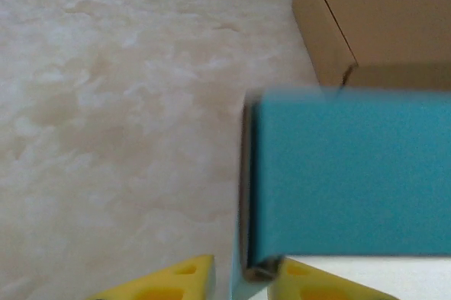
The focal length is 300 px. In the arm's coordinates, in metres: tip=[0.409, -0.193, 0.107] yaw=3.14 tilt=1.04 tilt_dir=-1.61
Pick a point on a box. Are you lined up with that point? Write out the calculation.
Box: at (413, 33)
Going straight down, the gripper lands at: (241, 271)
Error right in the image ≈ 0.133 m
Error up in the image ≈ 0.182 m
Image right, in the arm's axes = (cos(yaw), sin(yaw)) = (cos(3.14), sin(3.14)) = (-1.000, 0.002)
Image up, in the arm's axes = (-sin(yaw), cos(yaw)) = (-0.002, -1.000)
Move = error right · image right + error up · image up = 0.133 · (-1.000, 0.002) + 0.182 · (-0.002, -1.000) = (-0.133, -0.182) m
Goal = tip + move = (0.409, -0.193) + (-0.133, -0.182) = (0.276, -0.375) m
Distance to move = √((-0.133)² + (-0.182)²) = 0.225 m
Lined up (within 0.02 m)? 0.225 ≥ 0.02, so no
